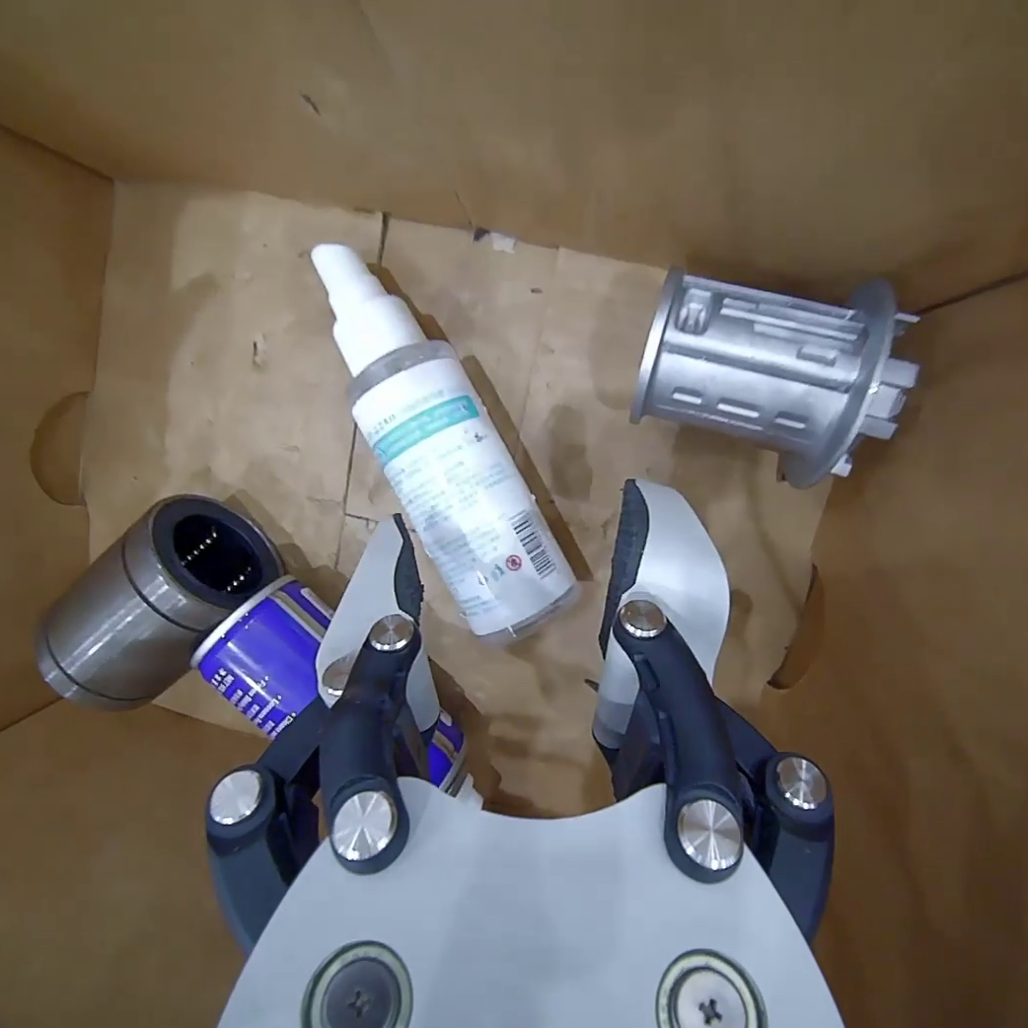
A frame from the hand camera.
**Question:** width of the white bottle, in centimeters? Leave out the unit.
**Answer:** 3.7

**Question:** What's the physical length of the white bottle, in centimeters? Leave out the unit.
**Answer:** 13.8

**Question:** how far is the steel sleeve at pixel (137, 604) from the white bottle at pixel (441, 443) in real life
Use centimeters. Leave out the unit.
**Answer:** 10.5

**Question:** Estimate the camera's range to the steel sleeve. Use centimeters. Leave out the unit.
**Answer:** 14.7

